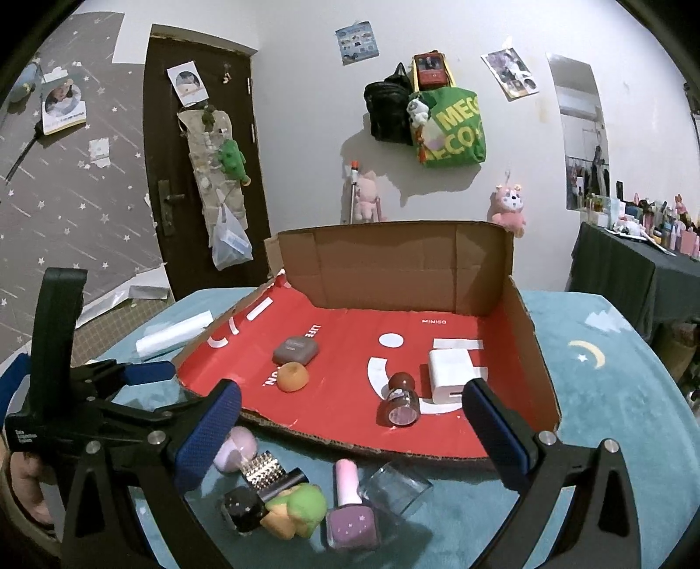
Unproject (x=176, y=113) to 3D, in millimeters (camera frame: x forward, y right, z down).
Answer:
(827, -835, -911)

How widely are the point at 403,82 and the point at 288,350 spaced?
1.246m

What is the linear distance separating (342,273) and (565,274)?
1.374 metres

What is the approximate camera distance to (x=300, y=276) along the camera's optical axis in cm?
45.0

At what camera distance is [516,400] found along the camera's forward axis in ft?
0.654

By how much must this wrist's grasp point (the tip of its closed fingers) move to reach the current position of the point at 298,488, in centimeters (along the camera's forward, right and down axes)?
(2.0, -3.7, 8.9)

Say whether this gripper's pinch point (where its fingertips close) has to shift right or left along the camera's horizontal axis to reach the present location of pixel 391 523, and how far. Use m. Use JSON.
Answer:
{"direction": "right", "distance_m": 0.028}

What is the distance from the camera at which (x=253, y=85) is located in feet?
3.980

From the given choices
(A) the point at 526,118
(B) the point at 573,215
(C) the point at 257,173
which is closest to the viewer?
(A) the point at 526,118

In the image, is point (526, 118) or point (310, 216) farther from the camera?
point (310, 216)

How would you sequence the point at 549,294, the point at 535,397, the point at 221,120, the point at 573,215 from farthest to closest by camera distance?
the point at 221,120, the point at 573,215, the point at 549,294, the point at 535,397

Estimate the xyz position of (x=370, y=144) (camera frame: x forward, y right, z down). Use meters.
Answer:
(1.215, 0.100, -0.830)

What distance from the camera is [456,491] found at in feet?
0.512

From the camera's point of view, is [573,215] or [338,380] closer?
[338,380]

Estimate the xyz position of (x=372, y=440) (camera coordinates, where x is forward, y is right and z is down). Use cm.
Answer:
(21.3, 1.9, 11.9)

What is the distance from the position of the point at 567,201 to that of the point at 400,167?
903 mm

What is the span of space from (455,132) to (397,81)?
0.368 m

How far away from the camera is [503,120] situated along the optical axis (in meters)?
0.904

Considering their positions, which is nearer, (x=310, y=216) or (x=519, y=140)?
(x=519, y=140)

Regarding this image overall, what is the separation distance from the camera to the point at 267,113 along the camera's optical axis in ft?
4.253

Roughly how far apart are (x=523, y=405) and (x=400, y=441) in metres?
0.114

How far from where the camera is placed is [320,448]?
21.1 cm

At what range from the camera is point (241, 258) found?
1.257 m

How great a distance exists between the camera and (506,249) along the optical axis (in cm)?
30.8

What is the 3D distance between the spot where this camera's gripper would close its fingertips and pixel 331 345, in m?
0.228

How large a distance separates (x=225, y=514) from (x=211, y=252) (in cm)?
134.4

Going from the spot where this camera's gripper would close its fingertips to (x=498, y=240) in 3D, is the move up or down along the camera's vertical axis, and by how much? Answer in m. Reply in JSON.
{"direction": "up", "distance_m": 0.122}
